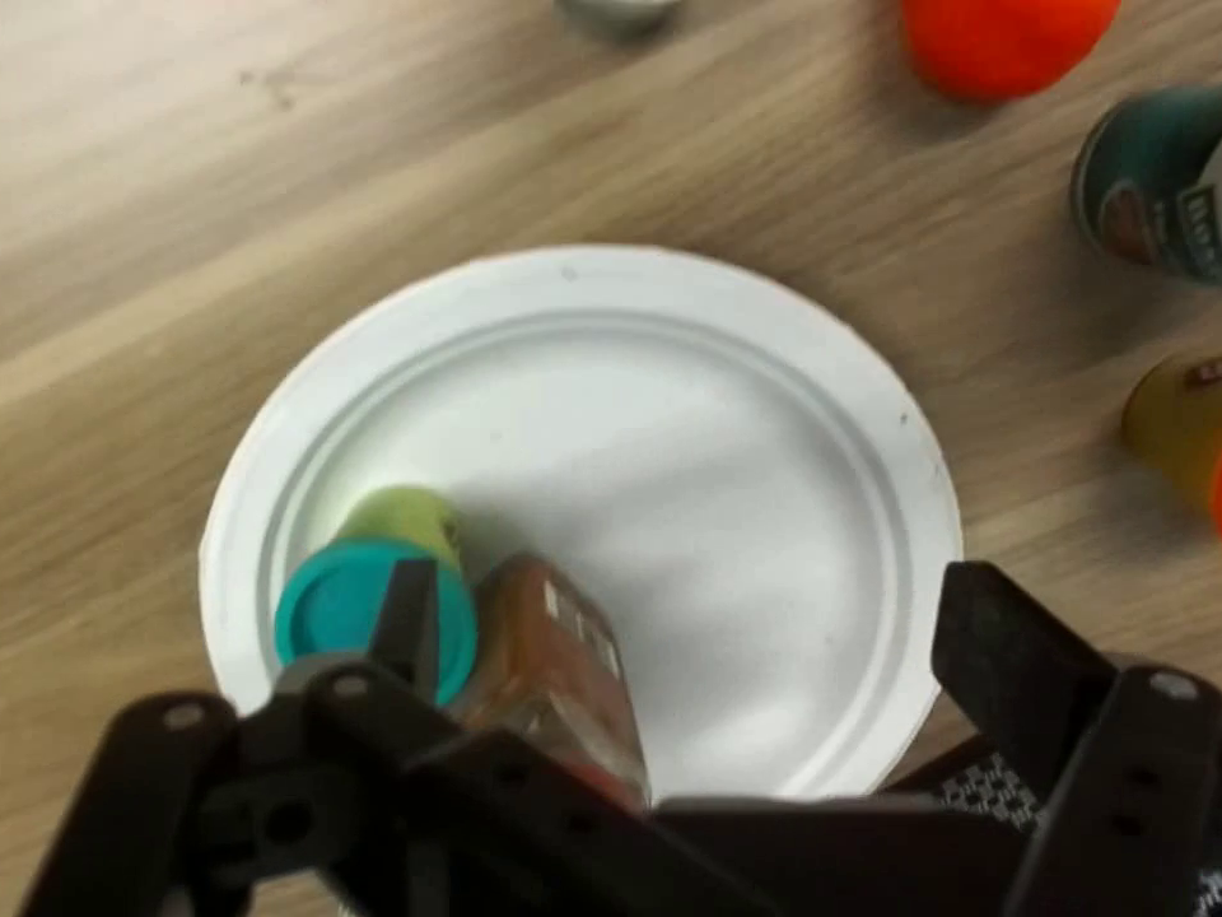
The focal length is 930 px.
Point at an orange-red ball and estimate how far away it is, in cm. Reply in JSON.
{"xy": [1007, 40], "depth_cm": 19.7}
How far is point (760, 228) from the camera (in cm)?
25.0
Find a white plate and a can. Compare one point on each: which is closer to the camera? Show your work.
White plate: at (740, 447), depth ≈ 27.0 cm
Can: at (1198, 191), depth ≈ 19.9 cm
Comparison: 19.9 < 27.0
Closer to the camera: can
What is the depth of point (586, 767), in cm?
19.9
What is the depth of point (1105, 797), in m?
0.088
